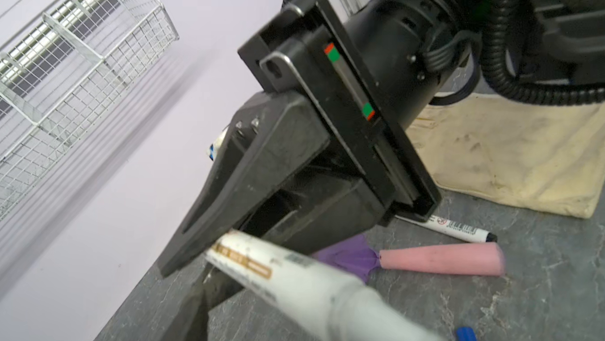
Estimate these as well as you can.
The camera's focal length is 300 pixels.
Nudging the pink-handled purple trowel sideways with fingers on its right side in the camera's view: away from the gripper or toward the gripper?
(a) toward the gripper
(b) away from the gripper
Answer: a
Which gripper side, right or left, should face away from the pink-handled purple trowel for a sideways push, as the camera sees it?
(a) left
(b) right
Answer: a
